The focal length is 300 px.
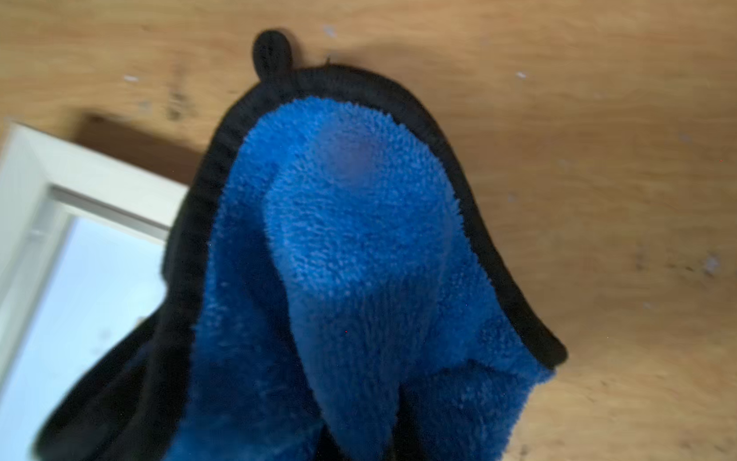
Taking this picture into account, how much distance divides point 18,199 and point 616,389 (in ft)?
0.84

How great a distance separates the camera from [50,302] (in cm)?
11.5

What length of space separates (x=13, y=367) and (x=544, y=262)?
22.3 centimetres

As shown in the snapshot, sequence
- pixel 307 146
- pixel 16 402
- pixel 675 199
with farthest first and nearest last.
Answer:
pixel 675 199 → pixel 16 402 → pixel 307 146

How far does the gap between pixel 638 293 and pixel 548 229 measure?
4.6 centimetres

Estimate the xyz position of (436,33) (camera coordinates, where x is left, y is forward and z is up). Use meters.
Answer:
(-0.031, 0.141, 0.086)

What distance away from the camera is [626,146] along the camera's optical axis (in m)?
0.14

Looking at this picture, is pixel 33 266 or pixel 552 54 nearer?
pixel 33 266

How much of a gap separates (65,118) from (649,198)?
26.4 cm

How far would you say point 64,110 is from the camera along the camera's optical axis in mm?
124

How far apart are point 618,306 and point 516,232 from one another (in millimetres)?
52

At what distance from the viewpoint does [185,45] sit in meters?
0.13

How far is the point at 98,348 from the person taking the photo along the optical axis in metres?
0.11

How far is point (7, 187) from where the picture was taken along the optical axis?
0.11 meters

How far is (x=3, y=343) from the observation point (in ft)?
0.36

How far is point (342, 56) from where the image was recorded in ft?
0.45

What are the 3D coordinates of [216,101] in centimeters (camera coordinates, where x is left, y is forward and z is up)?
(6.9, 13.0, 5.4)

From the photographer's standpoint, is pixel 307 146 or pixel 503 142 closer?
pixel 307 146

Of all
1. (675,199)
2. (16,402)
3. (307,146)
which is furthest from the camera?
(675,199)

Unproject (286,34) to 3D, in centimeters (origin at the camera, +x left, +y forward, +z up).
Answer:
(3.9, 13.5, 8.4)

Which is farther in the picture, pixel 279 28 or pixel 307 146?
pixel 279 28

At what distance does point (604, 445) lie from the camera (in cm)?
13.0
